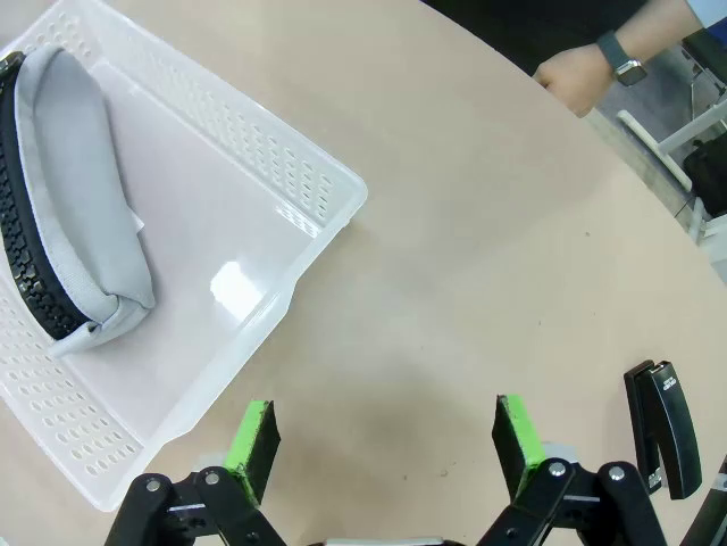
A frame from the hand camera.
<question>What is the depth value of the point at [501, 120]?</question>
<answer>I'd say 30.1cm.</answer>
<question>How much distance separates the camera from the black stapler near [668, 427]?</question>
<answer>About 23.5cm.</answer>
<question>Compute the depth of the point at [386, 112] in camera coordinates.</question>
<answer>About 28.9cm from the camera.</answer>
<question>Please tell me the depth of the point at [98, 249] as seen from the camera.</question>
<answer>It's 20.6cm away.</answer>
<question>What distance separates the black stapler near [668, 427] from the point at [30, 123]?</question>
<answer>Somewhere around 46.7cm.</answer>
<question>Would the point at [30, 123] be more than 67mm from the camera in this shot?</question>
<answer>yep</answer>
